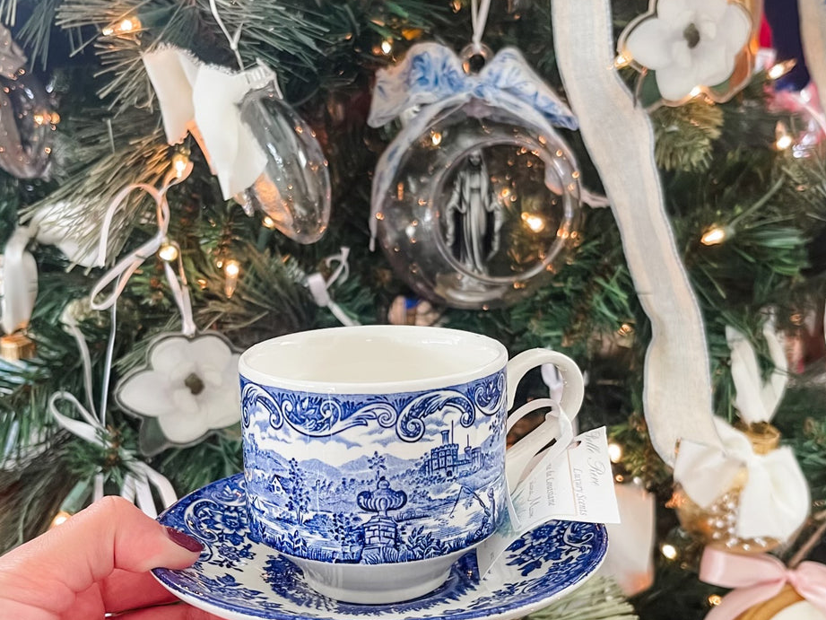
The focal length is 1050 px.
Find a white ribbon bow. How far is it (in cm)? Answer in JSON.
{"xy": [210, 113], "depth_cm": 37.9}
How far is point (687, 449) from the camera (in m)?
0.438
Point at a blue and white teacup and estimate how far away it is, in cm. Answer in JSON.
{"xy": [386, 450], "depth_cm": 33.0}
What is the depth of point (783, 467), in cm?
44.6
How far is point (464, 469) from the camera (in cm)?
34.1
